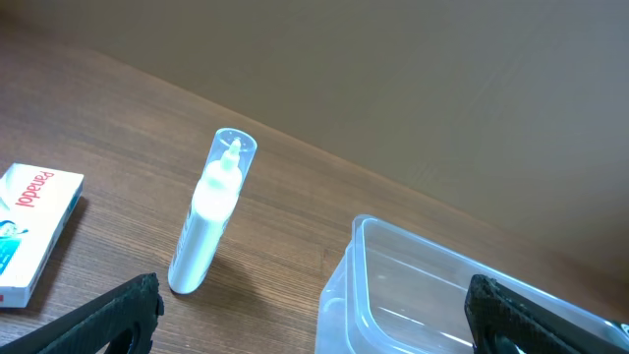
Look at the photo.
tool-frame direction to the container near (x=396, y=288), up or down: down
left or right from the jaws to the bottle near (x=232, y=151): left
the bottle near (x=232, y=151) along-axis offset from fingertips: 5.3 inches
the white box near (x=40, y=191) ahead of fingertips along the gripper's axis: 5.8 inches
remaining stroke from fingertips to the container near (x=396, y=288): 6.4 inches
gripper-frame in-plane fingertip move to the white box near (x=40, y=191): left by 8.5 inches; down by 1.8 inches
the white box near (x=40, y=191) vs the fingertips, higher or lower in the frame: higher
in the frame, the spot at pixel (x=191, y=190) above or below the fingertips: above
